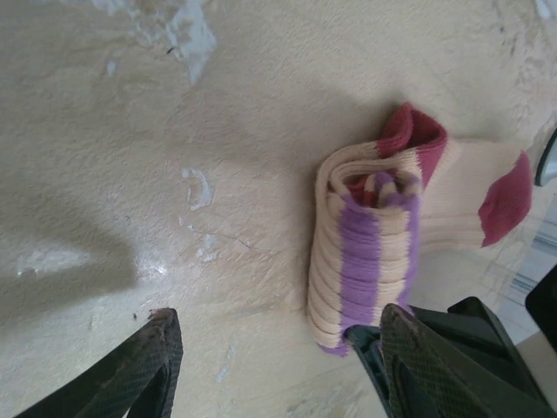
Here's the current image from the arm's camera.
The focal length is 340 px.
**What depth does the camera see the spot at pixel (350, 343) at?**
0.158m.

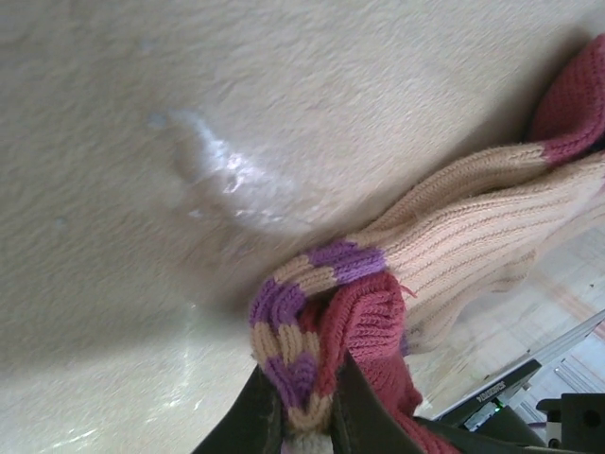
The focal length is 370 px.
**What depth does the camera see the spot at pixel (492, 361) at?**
0.302m.

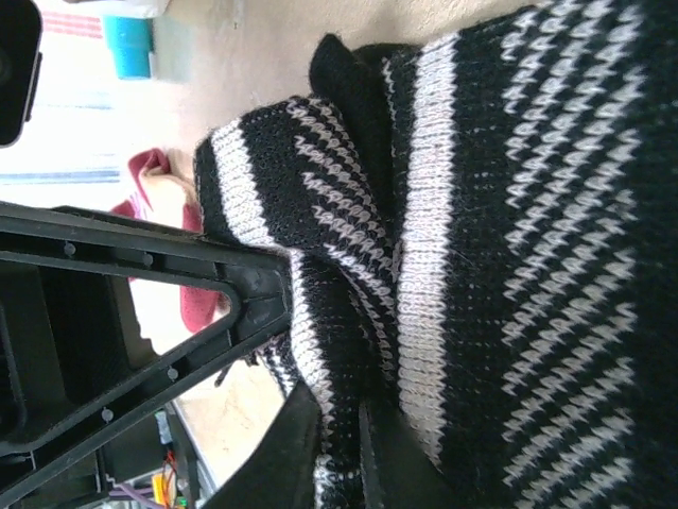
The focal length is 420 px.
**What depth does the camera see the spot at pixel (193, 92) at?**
0.242m.

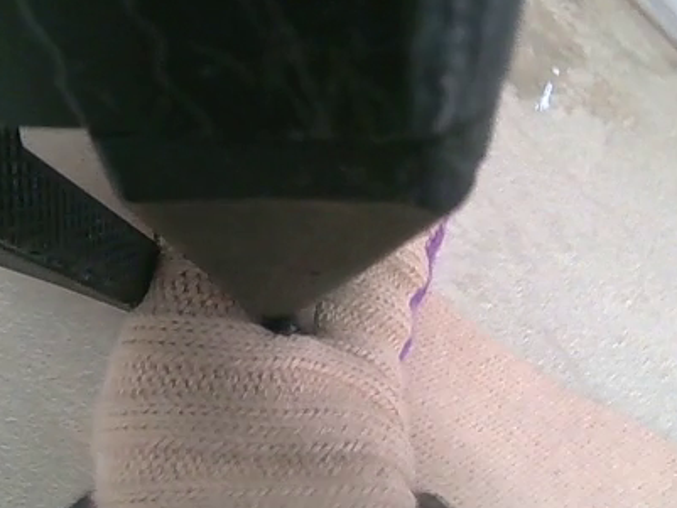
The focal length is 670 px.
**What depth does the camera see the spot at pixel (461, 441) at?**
0.140m.

